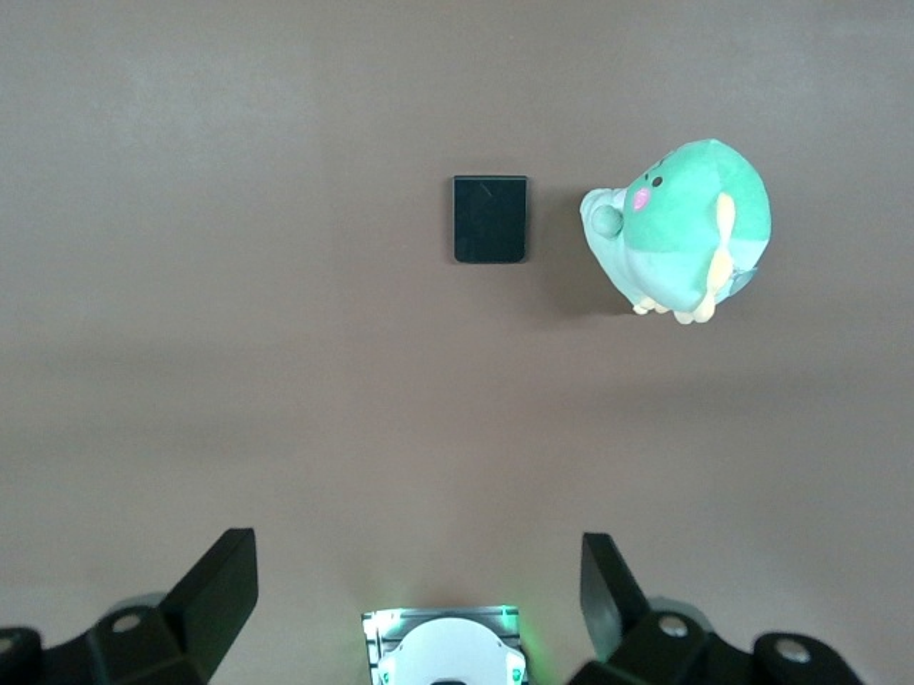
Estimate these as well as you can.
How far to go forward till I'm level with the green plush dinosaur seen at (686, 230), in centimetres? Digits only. 23.8
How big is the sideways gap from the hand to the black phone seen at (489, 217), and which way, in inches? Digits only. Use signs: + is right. 1.7
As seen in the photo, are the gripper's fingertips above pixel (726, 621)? yes
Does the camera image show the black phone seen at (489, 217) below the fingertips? no
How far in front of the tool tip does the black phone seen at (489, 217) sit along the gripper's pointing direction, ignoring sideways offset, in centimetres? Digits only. 40.6
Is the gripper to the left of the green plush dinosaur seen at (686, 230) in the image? yes
